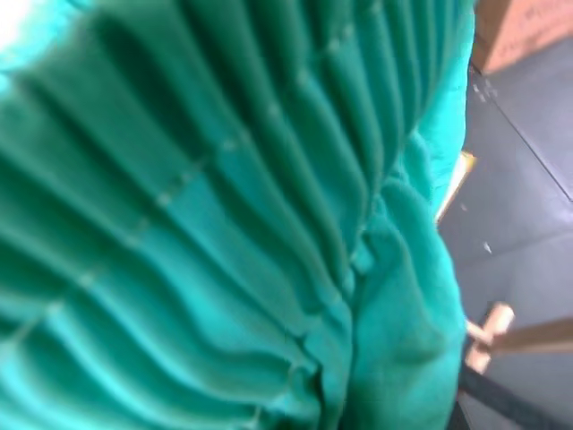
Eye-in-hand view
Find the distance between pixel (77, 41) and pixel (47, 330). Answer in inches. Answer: About 2.6 in, straight-line.
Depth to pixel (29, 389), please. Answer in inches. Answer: That's 3.1 in.
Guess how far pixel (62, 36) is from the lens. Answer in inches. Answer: Pixel (62, 36) sits about 2.9 in away.
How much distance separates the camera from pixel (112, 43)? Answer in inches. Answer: Pixel (112, 43) sits about 2.5 in away.
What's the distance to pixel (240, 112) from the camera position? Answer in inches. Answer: That's 2.9 in.
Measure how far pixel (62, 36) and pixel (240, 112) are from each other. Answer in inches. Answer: Roughly 1.7 in.
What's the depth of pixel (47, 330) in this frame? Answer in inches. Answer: It's 3.2 in away.
